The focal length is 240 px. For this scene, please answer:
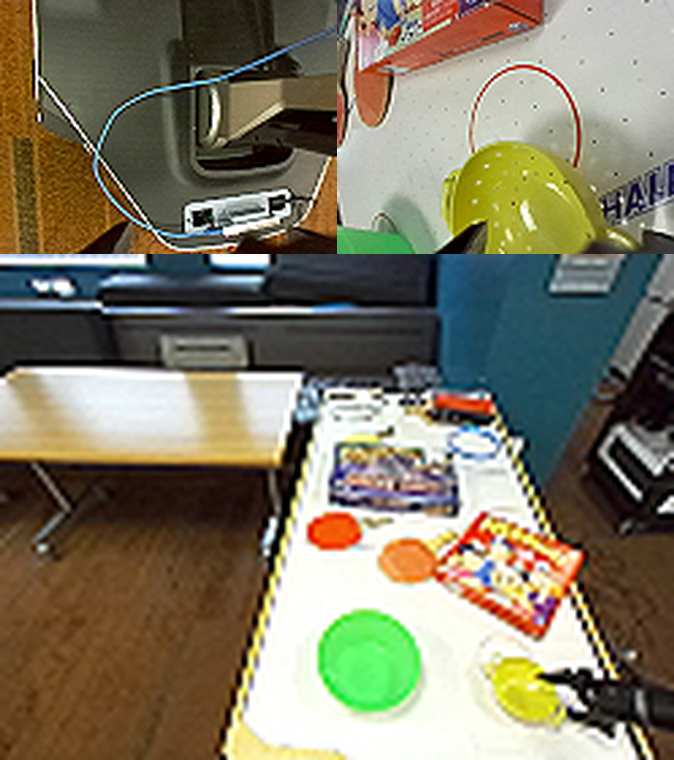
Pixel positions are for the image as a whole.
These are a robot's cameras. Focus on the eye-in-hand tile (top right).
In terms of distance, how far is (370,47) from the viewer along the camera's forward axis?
1.019 ft

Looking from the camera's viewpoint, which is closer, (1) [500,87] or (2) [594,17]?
(2) [594,17]

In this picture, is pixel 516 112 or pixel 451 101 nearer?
pixel 516 112

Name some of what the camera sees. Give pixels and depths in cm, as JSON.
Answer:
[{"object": "yellow plastic bowl", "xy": [521, 204], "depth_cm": 19.6}]

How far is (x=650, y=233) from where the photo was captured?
3.31 inches

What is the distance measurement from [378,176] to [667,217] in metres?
0.45

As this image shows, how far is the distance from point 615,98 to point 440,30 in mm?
145

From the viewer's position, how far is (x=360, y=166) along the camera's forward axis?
1.695ft

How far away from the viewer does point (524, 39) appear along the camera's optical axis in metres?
0.21

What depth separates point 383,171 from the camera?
433mm

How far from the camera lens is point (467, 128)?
26.6cm

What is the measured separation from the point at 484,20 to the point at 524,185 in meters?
0.13

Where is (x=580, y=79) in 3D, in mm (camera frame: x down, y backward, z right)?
(-34, -170, 54)

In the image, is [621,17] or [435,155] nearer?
[621,17]

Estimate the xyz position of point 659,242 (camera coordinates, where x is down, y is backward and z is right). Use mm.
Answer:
(38, -75, 50)

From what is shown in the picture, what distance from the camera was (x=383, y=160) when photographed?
43.1 cm

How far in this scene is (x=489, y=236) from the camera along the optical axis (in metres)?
0.20

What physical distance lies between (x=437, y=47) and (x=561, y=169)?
0.18 metres
